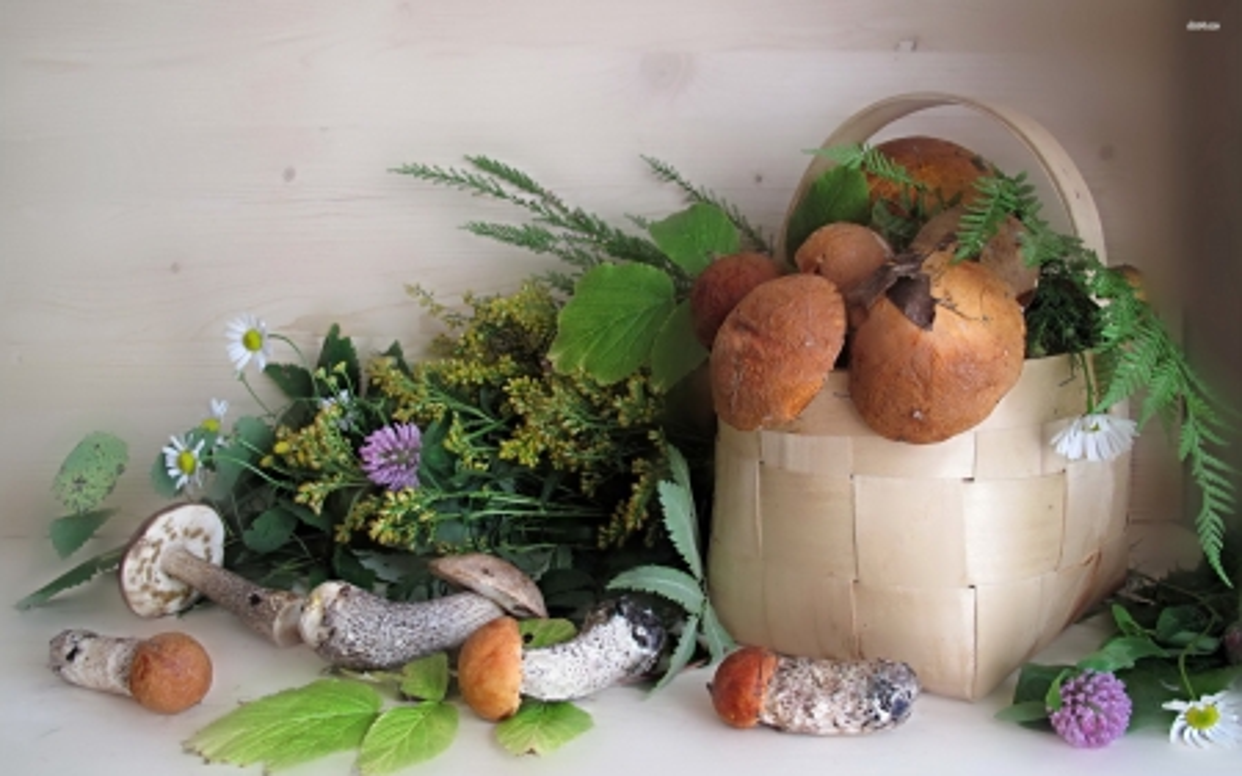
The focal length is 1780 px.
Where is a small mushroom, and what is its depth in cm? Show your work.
Location: (415, 622)
Opposite edges: (304, 639), (534, 586)
Span in pixels = √((534 − 304)² + (639 − 586)²) = 236 px
Real span ≈ 9.9 cm
Distance from the camera = focal length × real span / span in pixels = 1780 × 9.9 / 236 = 74.7 cm
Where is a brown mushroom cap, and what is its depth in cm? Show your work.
Location: (937, 354)
Opposite edges: (873, 429), (997, 277)
Span in pixels = √((997 − 873)² + (429 − 277)²) = 196 px
Real span ≈ 7.4 cm
Distance from the camera = focal length × real span / span in pixels = 1780 × 7.4 / 196 = 67.2 cm
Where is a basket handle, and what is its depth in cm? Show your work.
Location: (1006, 117)
Opposite edges: (837, 128), (1086, 180)
Span in pixels = √((1086 − 837)² + (180 − 128)²) = 254 px
Real span ≈ 10.8 cm
Distance from the camera = focal length × real span / span in pixels = 1780 × 10.8 / 254 = 75.7 cm
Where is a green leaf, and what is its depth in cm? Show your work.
Location: (291, 724)
Opposite edges: (189, 749), (379, 705)
Span in pixels = √((379 − 189)² + (749 − 705)²) = 195 px
Real span ≈ 7.7 cm
Distance from the camera = focal length × real span / span in pixels = 1780 × 7.7 / 195 = 70.3 cm
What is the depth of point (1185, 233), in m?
0.900
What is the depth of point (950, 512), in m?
0.702
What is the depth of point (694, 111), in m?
0.919
